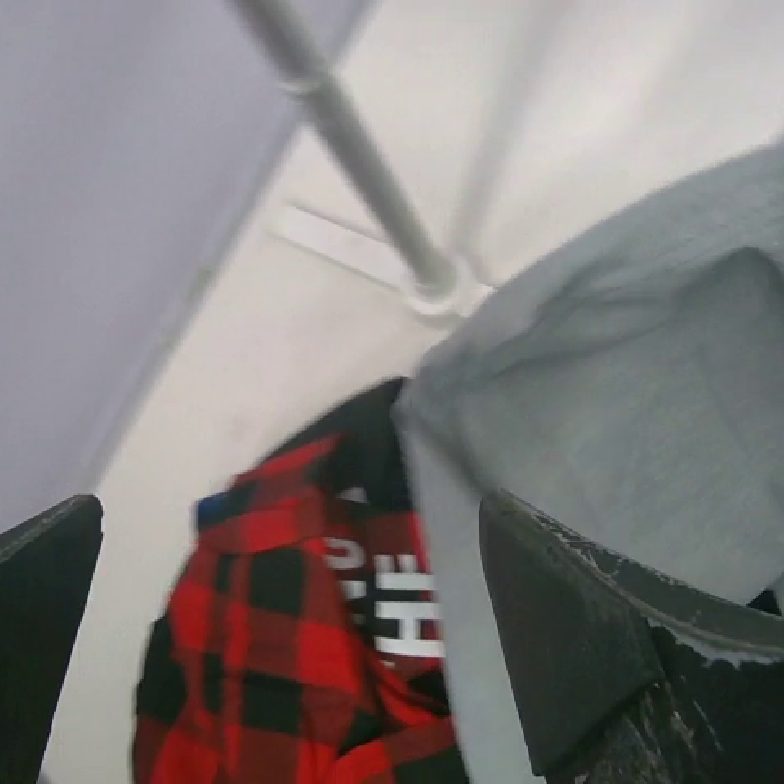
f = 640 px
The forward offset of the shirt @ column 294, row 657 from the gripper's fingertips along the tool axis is 2 in.
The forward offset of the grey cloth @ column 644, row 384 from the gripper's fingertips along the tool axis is 4 in.
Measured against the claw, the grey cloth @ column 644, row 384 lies right.
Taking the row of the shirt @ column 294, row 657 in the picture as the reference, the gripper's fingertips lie above it.
